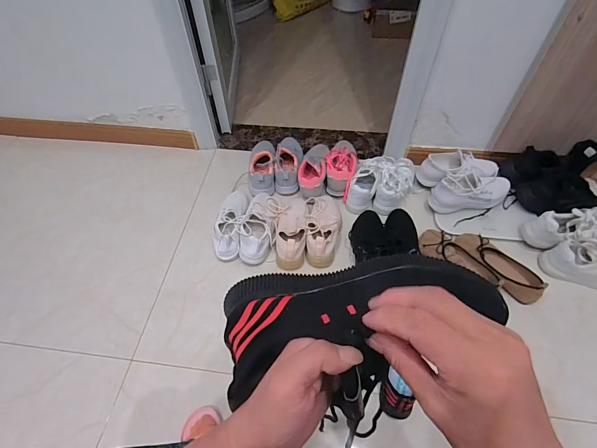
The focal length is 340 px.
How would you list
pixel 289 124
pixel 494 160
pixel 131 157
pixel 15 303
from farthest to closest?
pixel 289 124 → pixel 131 157 → pixel 494 160 → pixel 15 303

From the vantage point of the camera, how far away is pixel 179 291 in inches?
36.04

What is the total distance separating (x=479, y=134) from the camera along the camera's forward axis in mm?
1078

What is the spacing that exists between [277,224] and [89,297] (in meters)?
0.553

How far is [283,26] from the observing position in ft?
6.229

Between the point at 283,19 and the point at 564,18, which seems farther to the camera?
the point at 283,19

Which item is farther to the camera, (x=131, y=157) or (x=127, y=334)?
(x=131, y=157)

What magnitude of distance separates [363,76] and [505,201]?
2.945 feet

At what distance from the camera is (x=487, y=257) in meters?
0.905

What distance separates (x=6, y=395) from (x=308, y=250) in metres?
0.784

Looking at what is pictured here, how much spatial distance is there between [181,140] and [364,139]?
2.496 feet

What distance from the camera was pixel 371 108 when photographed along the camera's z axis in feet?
4.729

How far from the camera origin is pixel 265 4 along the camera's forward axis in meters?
1.973

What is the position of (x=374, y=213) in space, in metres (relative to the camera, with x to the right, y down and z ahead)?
(0.228, -0.032, 1.034)

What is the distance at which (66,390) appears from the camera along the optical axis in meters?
0.779

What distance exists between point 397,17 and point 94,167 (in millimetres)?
1559

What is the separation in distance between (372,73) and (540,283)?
3.912 ft

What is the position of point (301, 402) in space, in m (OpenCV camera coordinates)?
(0.002, 0.113, 0.215)

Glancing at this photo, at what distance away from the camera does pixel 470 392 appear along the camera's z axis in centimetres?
17.9

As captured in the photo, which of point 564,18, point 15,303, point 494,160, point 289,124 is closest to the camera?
point 564,18

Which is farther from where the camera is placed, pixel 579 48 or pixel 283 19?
pixel 283 19

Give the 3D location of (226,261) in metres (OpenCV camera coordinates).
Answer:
(-0.208, 0.107, 0.973)

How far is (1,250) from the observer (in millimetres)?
1030
